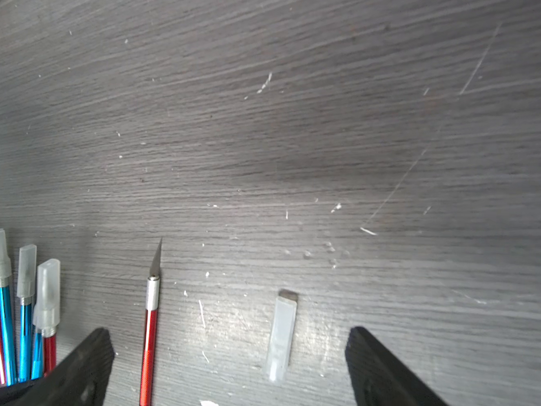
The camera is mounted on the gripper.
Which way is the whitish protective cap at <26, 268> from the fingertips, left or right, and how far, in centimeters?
17.9 centimeters to the left to line up with the whitish protective cap at <26, 268>.

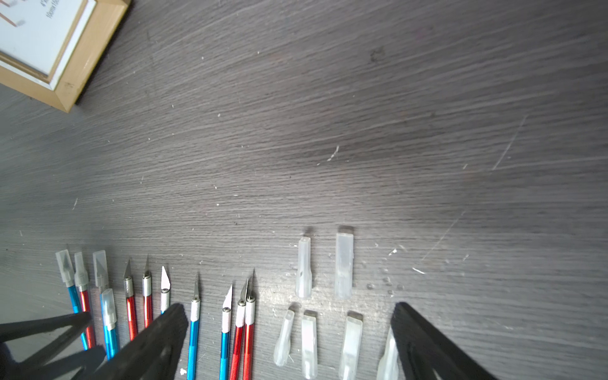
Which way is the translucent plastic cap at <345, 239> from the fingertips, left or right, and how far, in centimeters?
3.5 centimeters to the right to line up with the translucent plastic cap at <345, 239>.

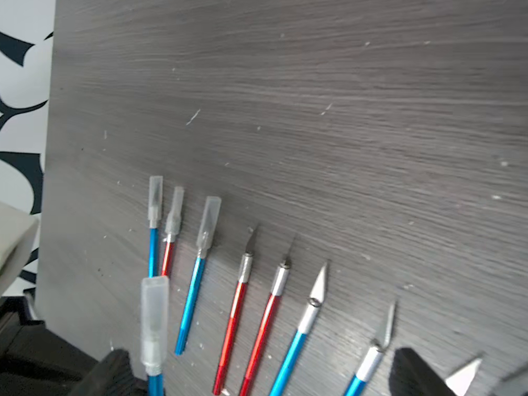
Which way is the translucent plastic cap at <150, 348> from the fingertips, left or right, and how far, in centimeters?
5.7 centimeters to the left to line up with the translucent plastic cap at <150, 348>.

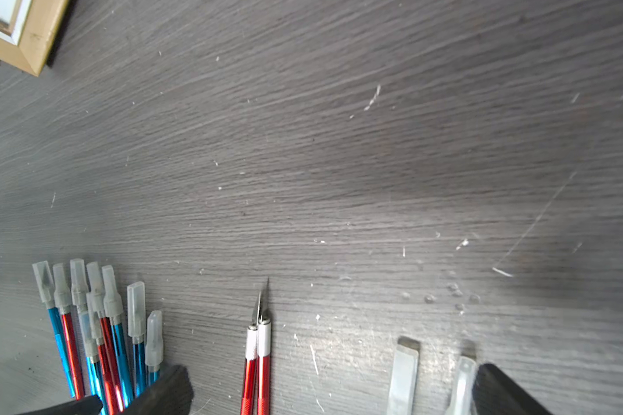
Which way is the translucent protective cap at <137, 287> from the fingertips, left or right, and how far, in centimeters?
17.0 centimeters to the left to line up with the translucent protective cap at <137, 287>.

